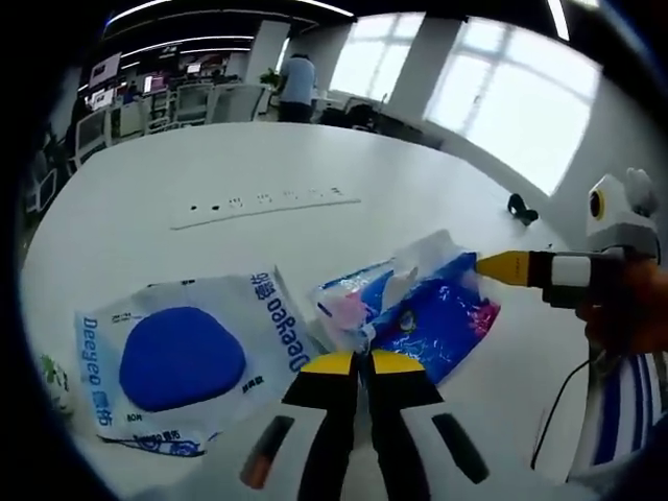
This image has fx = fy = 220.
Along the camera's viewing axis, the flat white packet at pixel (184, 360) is 10cm out.
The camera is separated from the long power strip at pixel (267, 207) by 28cm.
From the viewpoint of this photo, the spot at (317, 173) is 40cm away.
